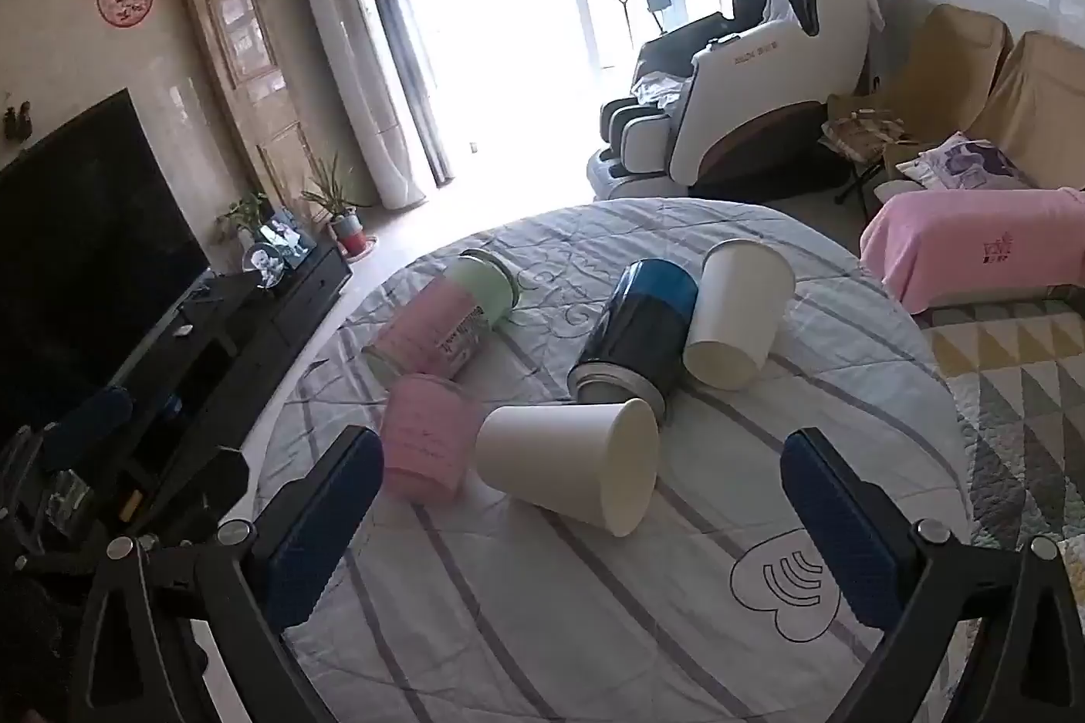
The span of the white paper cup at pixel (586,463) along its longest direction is 9.9 cm.
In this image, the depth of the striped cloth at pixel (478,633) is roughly 20.2 cm.
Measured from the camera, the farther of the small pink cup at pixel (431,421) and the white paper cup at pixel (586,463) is the small pink cup.
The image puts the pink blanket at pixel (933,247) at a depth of 64.8 cm.
